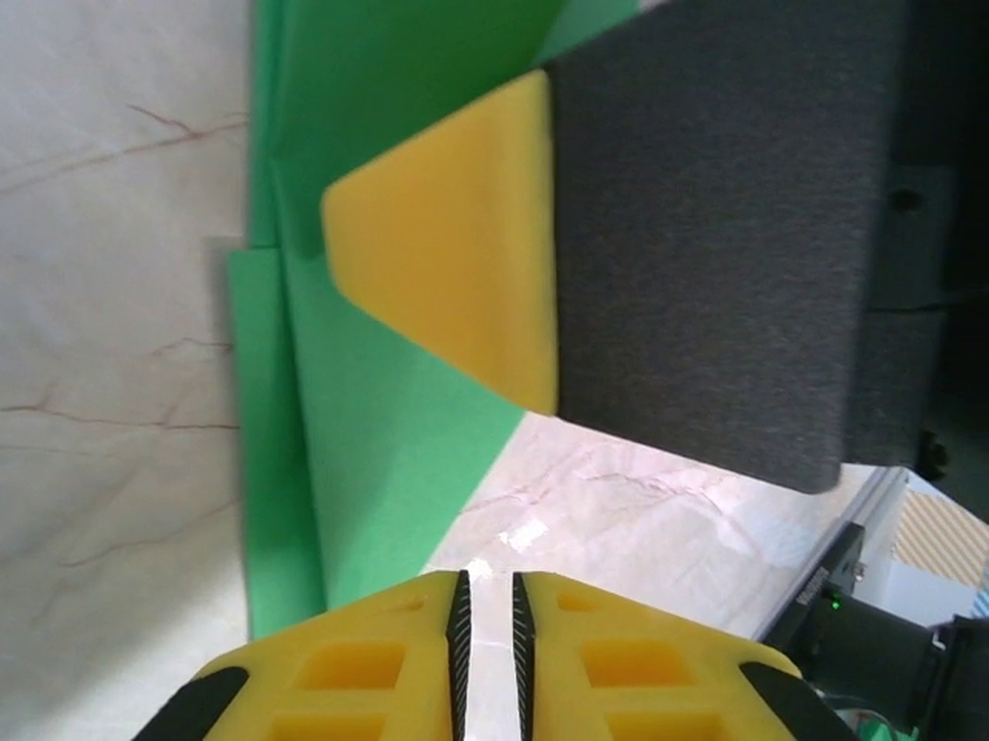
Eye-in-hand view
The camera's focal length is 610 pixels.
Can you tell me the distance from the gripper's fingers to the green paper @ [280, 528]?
0.038 meters
